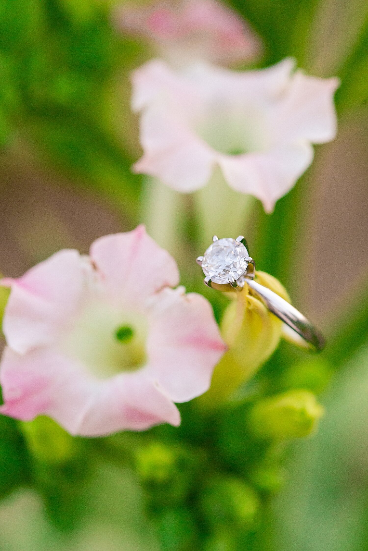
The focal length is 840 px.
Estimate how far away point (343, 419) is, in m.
0.169
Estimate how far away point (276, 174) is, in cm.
12.5
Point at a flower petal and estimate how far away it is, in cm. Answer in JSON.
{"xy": [183, 344], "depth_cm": 11.2}
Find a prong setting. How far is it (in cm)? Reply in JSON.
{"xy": [225, 263], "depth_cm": 11.5}
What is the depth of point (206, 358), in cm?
11.0
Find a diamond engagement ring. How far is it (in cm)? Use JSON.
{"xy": [240, 270], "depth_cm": 11.4}
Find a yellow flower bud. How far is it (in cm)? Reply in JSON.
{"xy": [245, 340], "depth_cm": 12.1}
